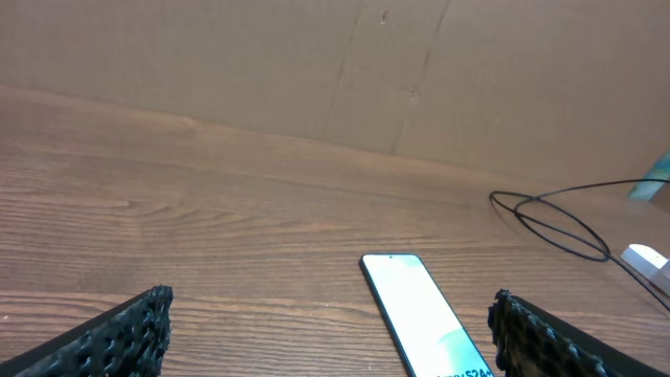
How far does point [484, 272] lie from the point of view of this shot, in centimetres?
41.8 cm
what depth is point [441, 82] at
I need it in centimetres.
61.8 cm
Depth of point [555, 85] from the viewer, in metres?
0.667 m
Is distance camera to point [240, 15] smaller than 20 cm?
no
